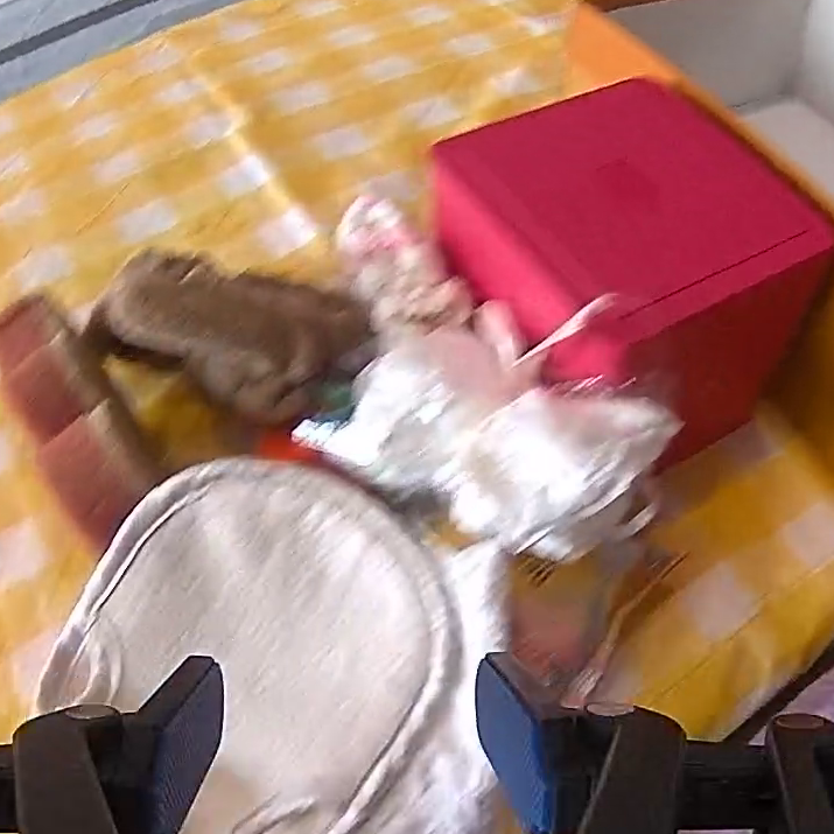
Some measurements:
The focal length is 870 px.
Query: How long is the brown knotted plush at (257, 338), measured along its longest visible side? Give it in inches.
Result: Approximately 3.7 inches.
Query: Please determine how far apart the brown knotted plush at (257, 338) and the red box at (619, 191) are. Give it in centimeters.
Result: It's about 14.1 centimeters.
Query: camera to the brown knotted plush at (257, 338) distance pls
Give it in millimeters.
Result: I'd estimate 313 millimeters.
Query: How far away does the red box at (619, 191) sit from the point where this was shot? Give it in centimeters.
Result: It's roughly 28.7 centimeters from the lens.
